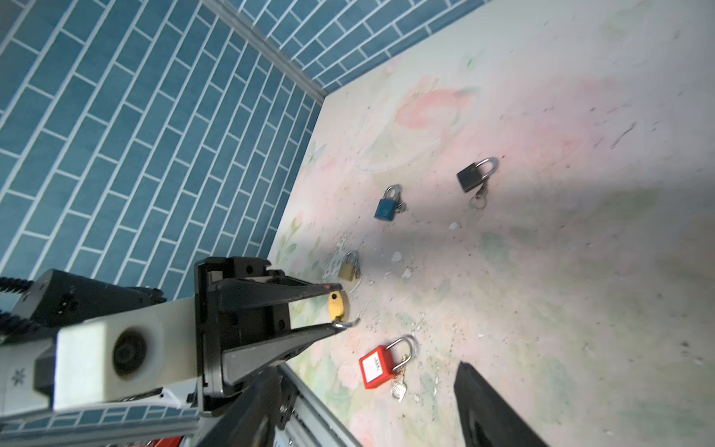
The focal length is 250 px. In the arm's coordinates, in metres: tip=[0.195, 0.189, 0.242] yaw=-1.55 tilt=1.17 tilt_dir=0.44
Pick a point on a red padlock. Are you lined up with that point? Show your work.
Red padlock: at (377, 365)
Spot straight below the gripper: (529, 385)
Gap right in the image ~ -0.174 m
Gap up in the image ~ 0.026 m
Image right, in the arm's axes = (cos(yaw), sin(yaw)) = (cos(-1.55), sin(-1.55)) = (0.021, -1.000)
Image up, in the arm's axes = (-sin(yaw), cos(yaw)) = (1.000, 0.021)
Move = gap right * image right + gap up * image up = -0.174 * (0.021, -1.000) + 0.026 * (1.000, 0.021) = (0.022, 0.175) m
New position = tip + move = (0.195, 0.189) + (0.022, 0.175) = (0.217, 0.364) m
Distance to move = sqrt(0.022**2 + 0.175**2) = 0.176 m
Lined up (within 0.02 m)? 0.176 >= 0.02, so no
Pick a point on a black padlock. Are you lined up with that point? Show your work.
Black padlock: at (472, 176)
Spot straight below the gripper: (529, 385)
Gap right in the image ~ 0.005 m, after correcting for the viewing angle (in raw pixels, the point is left of the landing spot)
Gap up in the image ~ 0.234 m
Image right, in the arm's axes = (cos(yaw), sin(yaw)) = (cos(-1.55), sin(-1.55)) = (0.021, -1.000)
Image up, in the arm's axes = (-sin(yaw), cos(yaw)) = (1.000, 0.021)
Move = gap right * image right + gap up * image up = 0.005 * (0.021, -1.000) + 0.234 * (1.000, 0.021) = (0.234, 0.000) m
New position = tip + move = (0.195, 0.189) + (0.234, 0.000) = (0.429, 0.189) m
Distance to move = sqrt(0.234**2 + 0.000**2) = 0.234 m
Lined up (within 0.02 m)? 0.234 >= 0.02, so no
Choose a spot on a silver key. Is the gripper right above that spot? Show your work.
Silver key: at (399, 388)
Spot straight below the gripper: (529, 385)
Gap right in the image ~ -0.155 m
Gap up in the image ~ 0.000 m
Image right, in the arm's axes = (cos(yaw), sin(yaw)) = (cos(-1.55), sin(-1.55)) = (0.021, -1.000)
Image up, in the arm's axes = (-sin(yaw), cos(yaw)) = (1.000, 0.021)
Move = gap right * image right + gap up * image up = -0.155 * (0.021, -1.000) + 0.000 * (1.000, 0.021) = (-0.003, 0.155) m
New position = tip + move = (0.195, 0.189) + (-0.003, 0.155) = (0.192, 0.344) m
Distance to move = sqrt((-0.003)**2 + 0.155**2) = 0.155 m
Lined up (within 0.02 m)? 0.155 >= 0.02, so no
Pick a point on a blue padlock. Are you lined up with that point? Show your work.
Blue padlock: at (386, 207)
Spot straight below the gripper: (529, 385)
Gap right in the image ~ -0.141 m
Gap up in the image ~ 0.257 m
Image right, in the arm's axes = (cos(yaw), sin(yaw)) = (cos(-1.55), sin(-1.55)) = (0.021, -1.000)
Image up, in the arm's axes = (-sin(yaw), cos(yaw)) = (1.000, 0.021)
Move = gap right * image right + gap up * image up = -0.141 * (0.021, -1.000) + 0.257 * (1.000, 0.021) = (0.254, 0.146) m
New position = tip + move = (0.195, 0.189) + (0.254, 0.146) = (0.449, 0.335) m
Distance to move = sqrt(0.254**2 + 0.146**2) = 0.293 m
Lined up (within 0.02 m)? 0.293 >= 0.02, so no
